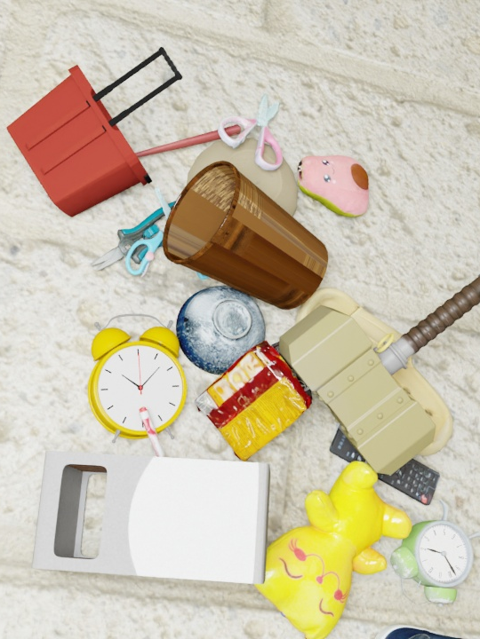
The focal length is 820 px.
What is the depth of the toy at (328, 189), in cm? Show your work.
Edge pixels: (298, 186), (369, 186)
Real size across the view ~ 9.5 cm
Apparent size = 369 - 298 = 71 px
Distance = focal length * real size / apparent size = 820 * 9.5 / 71 = 109.7 cm
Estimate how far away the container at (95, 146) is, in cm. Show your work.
Edge pixels: (32, 171), (181, 76)
Real size across the view ~ 21.1 cm
Apparent size = sqrt((181 - 32)**2 + (171 - 76)**2) = 177 px
Distance = focal length * real size / apparent size = 820 * 21.1 / 177 = 97.8 cm
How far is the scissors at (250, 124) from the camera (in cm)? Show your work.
Edge pixels: (264, 95), (264, 170)
Real size across the view ~ 10.0 cm
Apparent size = 170 - 95 = 75 px
Distance = focal length * real size / apparent size = 820 * 10.0 / 75 = 109.3 cm
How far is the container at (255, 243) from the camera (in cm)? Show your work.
Edge pixels: (176, 201), (326, 266)
Real size across the view ~ 19.8 cm
Apparent size = sqrt((326 - 176)**2 + (266 - 201)**2) = 163 px
Distance = focal length * real size / apparent size = 820 * 19.8 / 163 = 99.6 cm
